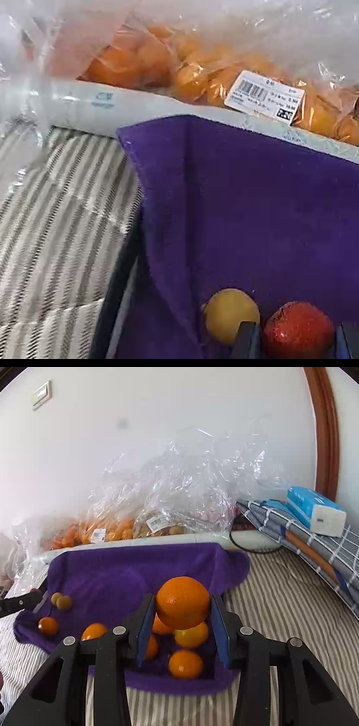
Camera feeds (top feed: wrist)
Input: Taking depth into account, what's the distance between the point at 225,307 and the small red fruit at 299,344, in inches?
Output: roughly 1.4 in
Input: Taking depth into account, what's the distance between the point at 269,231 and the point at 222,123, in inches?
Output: roughly 2.9 in
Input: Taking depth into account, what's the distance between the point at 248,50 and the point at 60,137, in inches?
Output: roughly 6.8 in
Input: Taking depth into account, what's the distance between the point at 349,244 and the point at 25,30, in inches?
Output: roughly 9.6 in
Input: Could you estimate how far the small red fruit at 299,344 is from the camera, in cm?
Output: roughly 13.6 cm
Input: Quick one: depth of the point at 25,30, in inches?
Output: roughly 8.3 in
